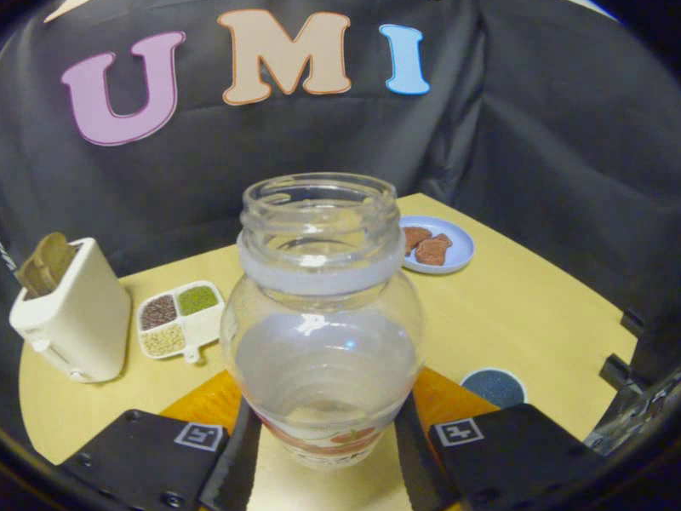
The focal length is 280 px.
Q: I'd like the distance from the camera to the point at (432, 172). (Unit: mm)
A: 884 millimetres
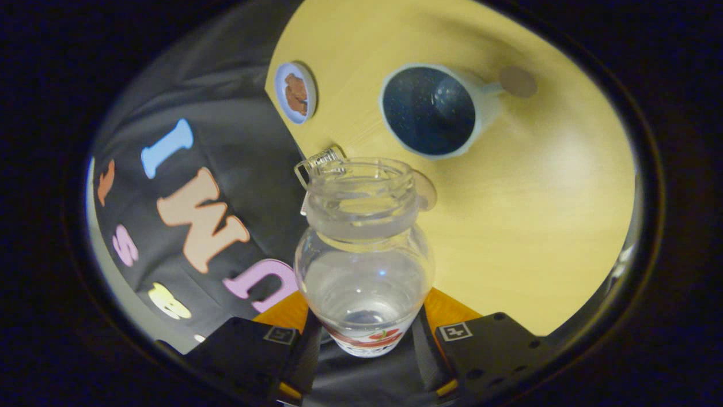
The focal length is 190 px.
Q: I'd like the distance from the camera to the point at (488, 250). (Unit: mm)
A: 256 millimetres
